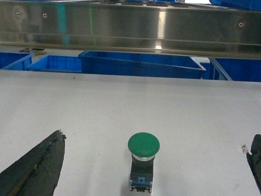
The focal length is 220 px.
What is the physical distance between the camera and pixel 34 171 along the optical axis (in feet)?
0.25

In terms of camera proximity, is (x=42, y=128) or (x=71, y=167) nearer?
(x=71, y=167)

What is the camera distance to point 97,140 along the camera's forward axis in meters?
0.38

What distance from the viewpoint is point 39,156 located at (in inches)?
3.21

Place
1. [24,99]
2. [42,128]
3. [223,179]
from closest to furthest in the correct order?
[223,179], [42,128], [24,99]

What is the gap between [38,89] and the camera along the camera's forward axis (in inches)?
20.13

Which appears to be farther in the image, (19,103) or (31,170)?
(19,103)

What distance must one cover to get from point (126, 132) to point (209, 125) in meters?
0.16

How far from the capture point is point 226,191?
302mm

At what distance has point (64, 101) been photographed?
18.61 inches

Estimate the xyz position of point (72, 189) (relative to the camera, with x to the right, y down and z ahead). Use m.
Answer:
(-0.076, 0.121, 0.302)

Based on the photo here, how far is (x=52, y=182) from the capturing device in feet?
0.30

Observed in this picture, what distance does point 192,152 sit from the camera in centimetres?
36.2

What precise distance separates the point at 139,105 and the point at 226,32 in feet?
0.79

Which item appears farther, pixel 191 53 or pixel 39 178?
pixel 191 53

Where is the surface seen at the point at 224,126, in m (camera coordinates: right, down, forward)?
(0.178, 0.053, 0.421)

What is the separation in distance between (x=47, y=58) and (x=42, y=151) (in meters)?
1.57

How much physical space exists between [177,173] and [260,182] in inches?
9.64

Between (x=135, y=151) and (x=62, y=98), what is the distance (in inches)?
10.87

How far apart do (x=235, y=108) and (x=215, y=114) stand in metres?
0.06

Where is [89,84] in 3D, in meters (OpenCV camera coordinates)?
(-0.098, -0.033, 0.535)

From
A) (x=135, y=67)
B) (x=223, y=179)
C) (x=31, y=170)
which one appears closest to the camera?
(x=31, y=170)

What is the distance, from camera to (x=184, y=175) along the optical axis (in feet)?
1.06
